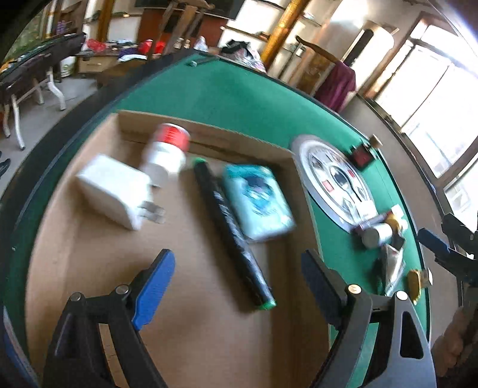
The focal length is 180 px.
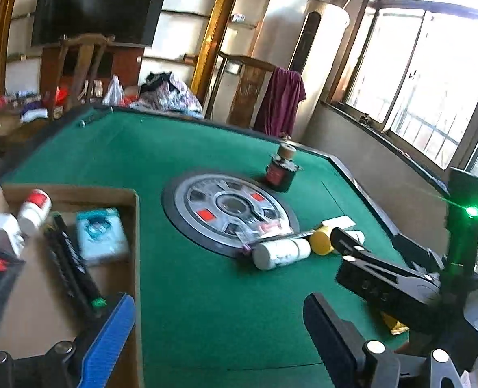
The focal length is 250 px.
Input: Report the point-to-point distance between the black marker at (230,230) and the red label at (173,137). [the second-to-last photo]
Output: The black marker at (230,230) and the red label at (173,137) are 9.6 cm apart.
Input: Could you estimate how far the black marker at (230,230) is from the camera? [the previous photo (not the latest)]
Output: The range from the camera to the black marker at (230,230) is 13.9 cm.
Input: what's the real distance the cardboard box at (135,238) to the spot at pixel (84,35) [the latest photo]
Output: The segment joining the cardboard box at (135,238) and the spot at pixel (84,35) has a length of 100.9 cm.
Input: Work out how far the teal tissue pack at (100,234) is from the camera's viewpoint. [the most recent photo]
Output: The distance between the lens and the teal tissue pack at (100,234) is 23.7 cm.
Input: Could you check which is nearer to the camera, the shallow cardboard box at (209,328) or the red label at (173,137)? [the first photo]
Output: Of the shallow cardboard box at (209,328) and the red label at (173,137), nearest the camera position is the shallow cardboard box.
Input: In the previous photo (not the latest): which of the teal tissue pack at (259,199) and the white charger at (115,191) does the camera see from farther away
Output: Between the teal tissue pack at (259,199) and the white charger at (115,191), the greater distance from the camera belongs to the teal tissue pack.
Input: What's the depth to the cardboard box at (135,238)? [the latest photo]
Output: The cardboard box at (135,238) lies at roughly 23.7 cm from the camera.
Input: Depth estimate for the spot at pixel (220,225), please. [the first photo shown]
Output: The distance from the camera to the spot at pixel (220,225) is 14.2 cm.
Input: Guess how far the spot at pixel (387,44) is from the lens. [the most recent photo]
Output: The camera sees the spot at pixel (387,44) at a depth of 147.6 cm.
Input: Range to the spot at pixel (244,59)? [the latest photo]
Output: The distance from the camera to the spot at pixel (244,59) is 123.9 cm.
